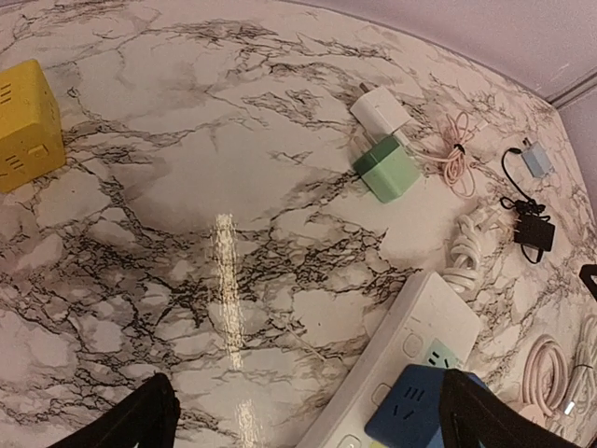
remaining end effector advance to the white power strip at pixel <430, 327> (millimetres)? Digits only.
103
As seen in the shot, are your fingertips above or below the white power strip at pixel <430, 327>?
below
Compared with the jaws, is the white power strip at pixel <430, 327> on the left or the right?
right
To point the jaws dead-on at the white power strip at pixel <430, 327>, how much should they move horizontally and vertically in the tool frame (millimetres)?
93 to the right / 68 down
